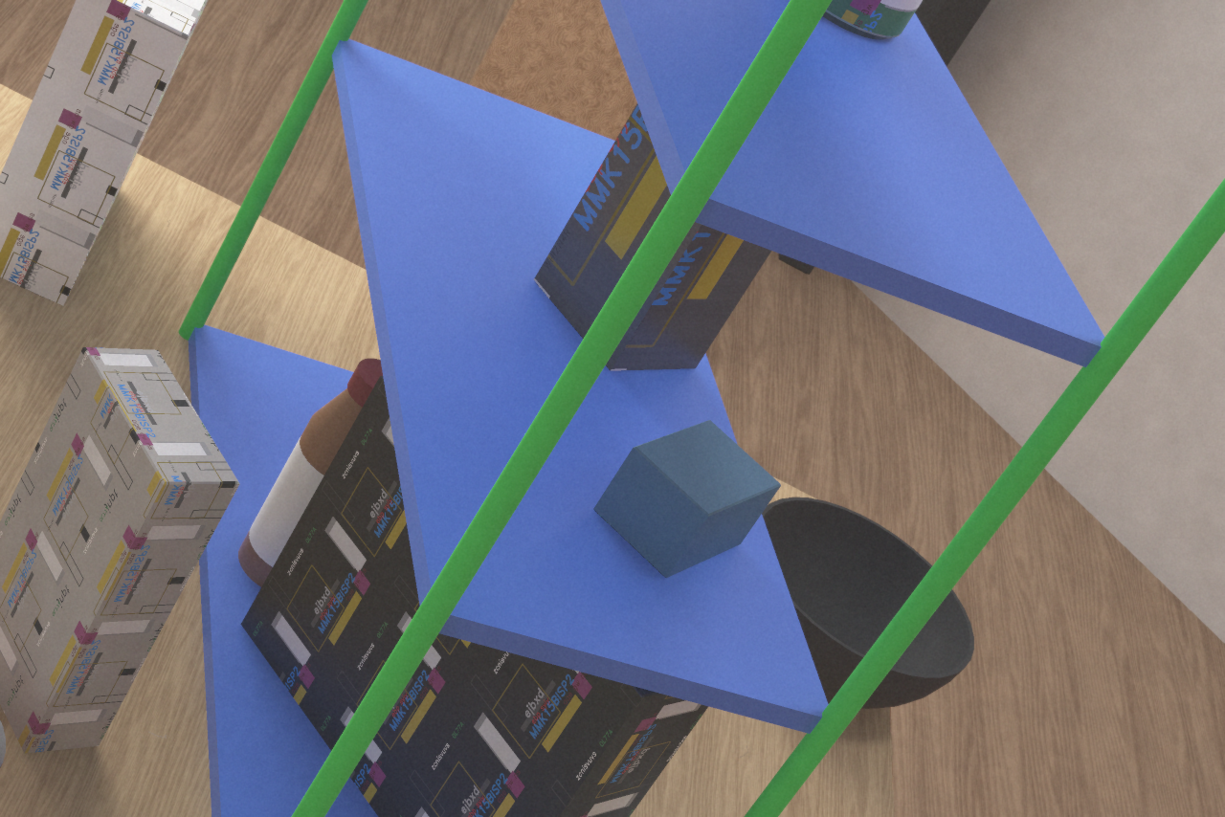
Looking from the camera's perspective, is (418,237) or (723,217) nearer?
(723,217)

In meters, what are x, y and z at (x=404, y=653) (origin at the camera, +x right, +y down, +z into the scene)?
(-0.083, 0.098, 0.912)

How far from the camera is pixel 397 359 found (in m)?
1.041

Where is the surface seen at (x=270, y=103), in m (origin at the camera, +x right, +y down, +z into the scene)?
(-0.546, -0.486, 3.655)

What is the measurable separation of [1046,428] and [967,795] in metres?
2.266

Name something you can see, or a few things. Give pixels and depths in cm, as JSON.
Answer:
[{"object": "bowl", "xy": [862, 599], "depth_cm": 148.3}, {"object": "box", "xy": [101, 543], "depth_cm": 100.4}]

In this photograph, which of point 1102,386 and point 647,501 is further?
point 647,501

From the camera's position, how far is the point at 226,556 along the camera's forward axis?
47.96 inches

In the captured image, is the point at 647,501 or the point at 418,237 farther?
the point at 418,237

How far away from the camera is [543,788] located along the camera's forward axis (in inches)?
41.02

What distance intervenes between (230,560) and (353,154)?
225 mm

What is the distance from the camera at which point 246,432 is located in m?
1.315

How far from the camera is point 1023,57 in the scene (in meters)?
3.974

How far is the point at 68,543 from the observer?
1.025 m

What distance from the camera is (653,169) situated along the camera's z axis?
1105 mm

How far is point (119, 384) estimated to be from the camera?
100.9 centimetres

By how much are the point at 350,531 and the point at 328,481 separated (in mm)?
28

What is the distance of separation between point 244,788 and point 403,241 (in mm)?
276
